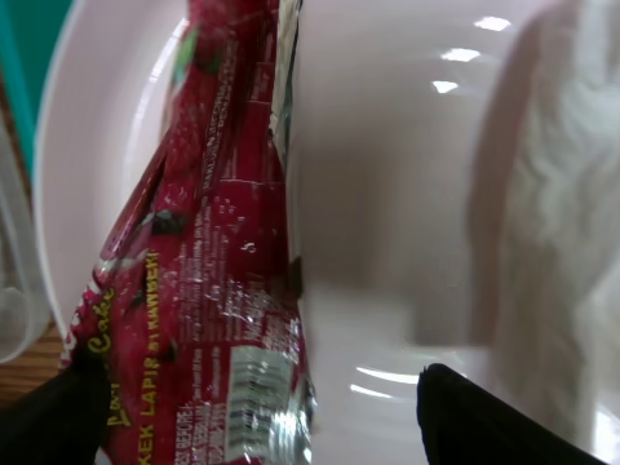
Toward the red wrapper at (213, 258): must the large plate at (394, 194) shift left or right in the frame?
Left.
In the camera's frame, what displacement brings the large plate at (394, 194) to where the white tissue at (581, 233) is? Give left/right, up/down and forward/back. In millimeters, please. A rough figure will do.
Right: 23 mm, down: 9 mm, back: 29 mm.
